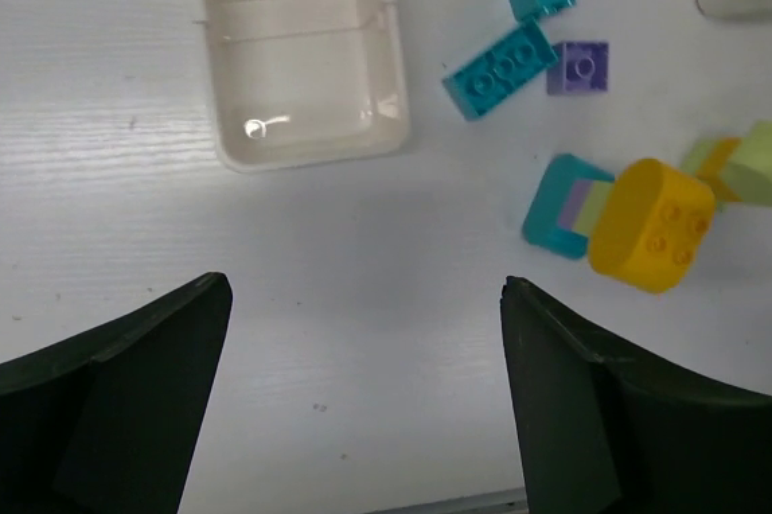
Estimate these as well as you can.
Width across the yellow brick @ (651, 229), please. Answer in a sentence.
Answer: The real width of the yellow brick @ (651, 229) is roughly 4.6 cm.
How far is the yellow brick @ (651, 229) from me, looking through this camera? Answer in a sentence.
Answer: The yellow brick @ (651, 229) appears at a camera distance of 24.8 cm.
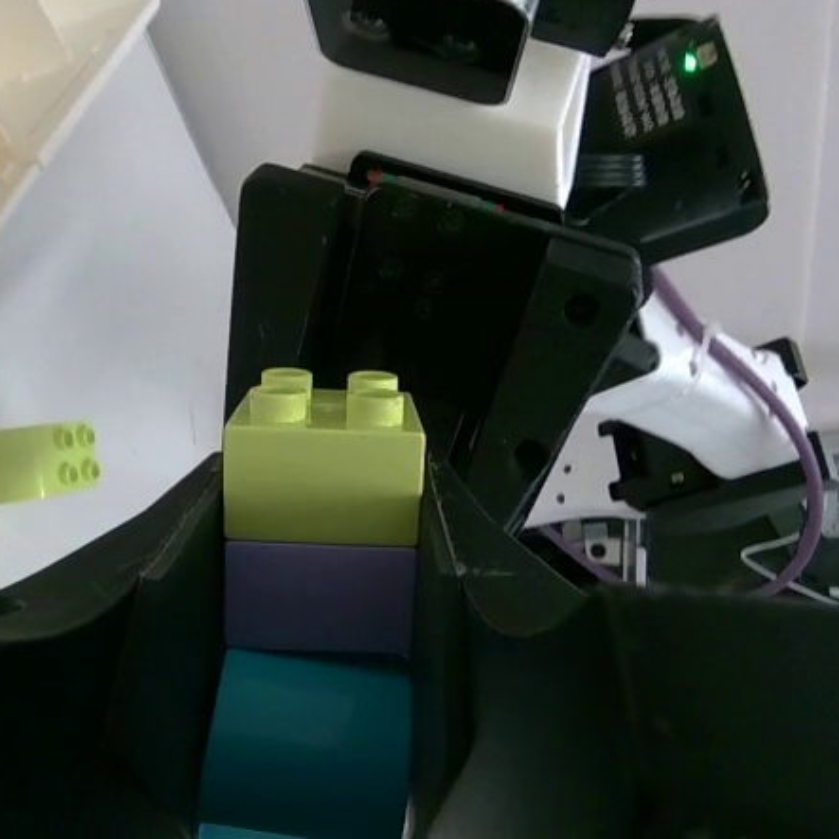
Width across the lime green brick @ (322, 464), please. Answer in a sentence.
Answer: The real width of the lime green brick @ (322, 464) is roughly 3.1 cm.
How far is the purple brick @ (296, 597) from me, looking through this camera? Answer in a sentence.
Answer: The purple brick @ (296, 597) appears at a camera distance of 11.9 cm.
